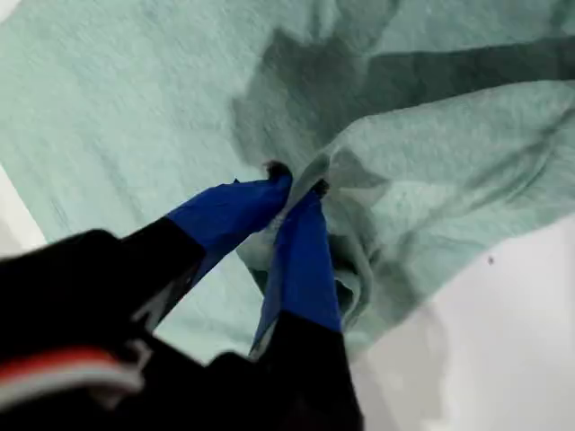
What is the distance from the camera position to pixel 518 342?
208 millimetres

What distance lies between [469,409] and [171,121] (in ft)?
0.73

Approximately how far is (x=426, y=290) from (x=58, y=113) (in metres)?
0.23

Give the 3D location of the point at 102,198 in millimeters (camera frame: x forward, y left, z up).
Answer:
(279, 115, 11)

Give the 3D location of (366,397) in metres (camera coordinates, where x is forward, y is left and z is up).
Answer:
(0.255, -0.047, -0.105)

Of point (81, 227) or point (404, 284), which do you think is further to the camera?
point (81, 227)

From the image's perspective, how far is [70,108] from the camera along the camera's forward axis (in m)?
0.26

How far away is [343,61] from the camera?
0.20 meters

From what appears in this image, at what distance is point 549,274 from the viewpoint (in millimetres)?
191

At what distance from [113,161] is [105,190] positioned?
0.02m

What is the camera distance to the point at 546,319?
0.20 metres

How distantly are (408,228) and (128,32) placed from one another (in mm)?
173

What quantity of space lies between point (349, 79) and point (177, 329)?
0.653 ft

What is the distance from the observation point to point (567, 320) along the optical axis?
0.646 ft

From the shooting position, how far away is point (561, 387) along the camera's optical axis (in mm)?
210

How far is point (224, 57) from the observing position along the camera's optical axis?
0.22 meters

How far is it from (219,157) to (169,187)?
1.58 inches

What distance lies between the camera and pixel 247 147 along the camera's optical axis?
0.767 ft

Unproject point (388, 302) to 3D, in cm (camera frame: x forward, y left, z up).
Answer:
(21.7, -5.1, -4.3)

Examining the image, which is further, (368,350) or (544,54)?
(368,350)

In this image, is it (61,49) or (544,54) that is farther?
(61,49)
